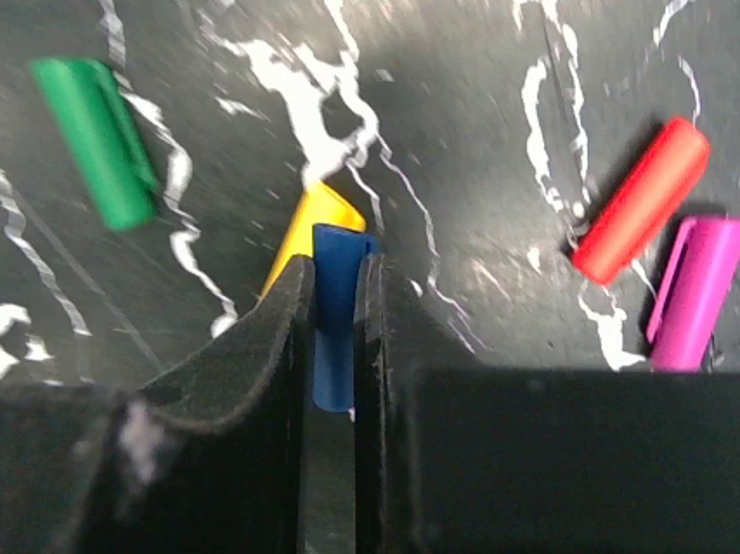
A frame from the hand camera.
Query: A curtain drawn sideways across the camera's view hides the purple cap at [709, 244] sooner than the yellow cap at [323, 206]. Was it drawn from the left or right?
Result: right
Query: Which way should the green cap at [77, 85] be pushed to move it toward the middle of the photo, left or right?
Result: right
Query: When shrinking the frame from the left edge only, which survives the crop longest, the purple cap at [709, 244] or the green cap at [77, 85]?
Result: the purple cap
